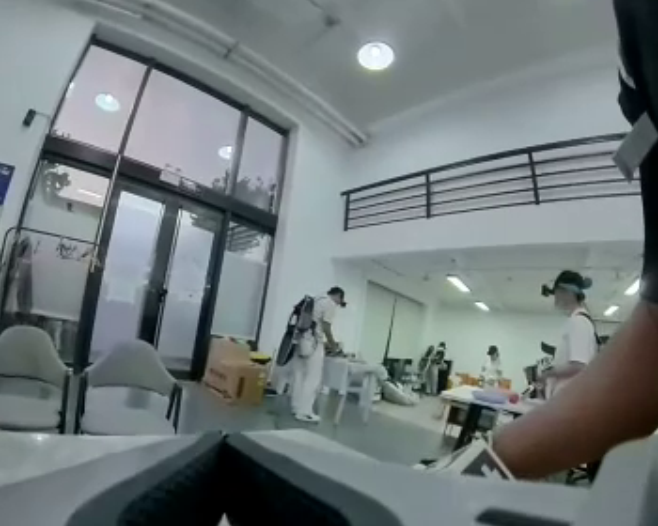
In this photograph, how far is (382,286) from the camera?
687.8 centimetres

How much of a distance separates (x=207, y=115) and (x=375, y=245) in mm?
3354

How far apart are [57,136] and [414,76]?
17.602 feet

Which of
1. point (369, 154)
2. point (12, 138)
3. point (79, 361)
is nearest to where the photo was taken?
point (12, 138)

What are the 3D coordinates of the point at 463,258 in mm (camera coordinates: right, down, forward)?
(2026, -95, 4446)

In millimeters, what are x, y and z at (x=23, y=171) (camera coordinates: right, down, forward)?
(-2878, -1072, 1710)

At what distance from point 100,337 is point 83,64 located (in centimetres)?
357.1

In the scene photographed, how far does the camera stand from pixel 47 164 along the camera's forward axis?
2.071m

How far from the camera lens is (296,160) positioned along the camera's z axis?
474.7 cm

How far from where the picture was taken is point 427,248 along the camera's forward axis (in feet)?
14.463

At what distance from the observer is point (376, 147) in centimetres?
553.4

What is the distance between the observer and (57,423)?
0.702m

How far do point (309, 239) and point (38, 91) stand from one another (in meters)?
4.343

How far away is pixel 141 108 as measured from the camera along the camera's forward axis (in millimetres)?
3003

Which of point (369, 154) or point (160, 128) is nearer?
point (160, 128)

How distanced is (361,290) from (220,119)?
13.645ft

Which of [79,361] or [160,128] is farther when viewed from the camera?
[160,128]

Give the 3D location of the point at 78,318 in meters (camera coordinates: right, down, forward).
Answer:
(-2.716, 0.574, 2.265)

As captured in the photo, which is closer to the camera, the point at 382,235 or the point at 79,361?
the point at 79,361

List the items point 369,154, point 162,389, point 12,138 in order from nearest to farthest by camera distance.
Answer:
1. point 162,389
2. point 12,138
3. point 369,154

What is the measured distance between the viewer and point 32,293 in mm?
1864

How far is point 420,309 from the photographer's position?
791.3 centimetres

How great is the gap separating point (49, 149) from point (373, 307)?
6.463m
